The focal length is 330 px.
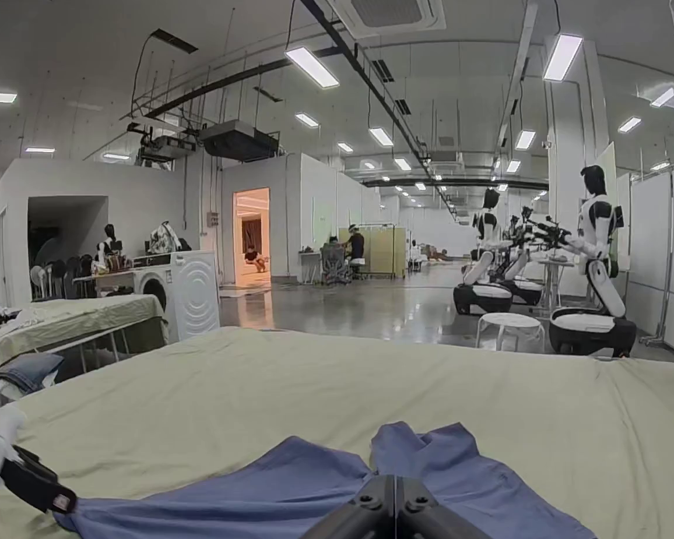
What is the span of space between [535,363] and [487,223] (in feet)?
10.320

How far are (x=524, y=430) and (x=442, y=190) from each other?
328.99 inches

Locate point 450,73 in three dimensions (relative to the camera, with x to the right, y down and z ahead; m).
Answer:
(2.353, -4.674, 6.677)

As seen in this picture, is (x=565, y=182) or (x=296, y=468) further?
(x=565, y=182)

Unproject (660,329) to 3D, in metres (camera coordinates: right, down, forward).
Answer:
(3.189, 0.409, 2.177)

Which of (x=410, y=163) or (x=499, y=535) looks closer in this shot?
(x=499, y=535)

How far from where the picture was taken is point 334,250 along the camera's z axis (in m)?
7.321

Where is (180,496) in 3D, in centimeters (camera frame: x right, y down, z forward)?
(-22.5, 28.3, 34.3)

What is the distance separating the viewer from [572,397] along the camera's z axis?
57.5cm

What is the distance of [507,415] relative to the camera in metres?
0.534

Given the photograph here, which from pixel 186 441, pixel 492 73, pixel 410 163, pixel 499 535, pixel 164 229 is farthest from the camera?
pixel 410 163

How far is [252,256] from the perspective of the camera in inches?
339.55

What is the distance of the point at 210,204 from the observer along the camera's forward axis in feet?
26.413

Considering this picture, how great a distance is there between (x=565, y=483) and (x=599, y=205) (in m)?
2.393

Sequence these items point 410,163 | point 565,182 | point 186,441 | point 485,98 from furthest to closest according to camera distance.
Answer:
point 410,163, point 485,98, point 565,182, point 186,441

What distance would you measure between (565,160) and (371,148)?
5094 millimetres

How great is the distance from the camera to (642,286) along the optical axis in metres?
2.651

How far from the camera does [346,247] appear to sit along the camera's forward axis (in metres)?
7.866

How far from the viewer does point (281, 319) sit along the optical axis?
419.7 centimetres

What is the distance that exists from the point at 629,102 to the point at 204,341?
9.224 m

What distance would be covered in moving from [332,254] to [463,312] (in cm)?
398.0

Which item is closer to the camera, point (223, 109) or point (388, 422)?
point (388, 422)

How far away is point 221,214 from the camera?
8459mm
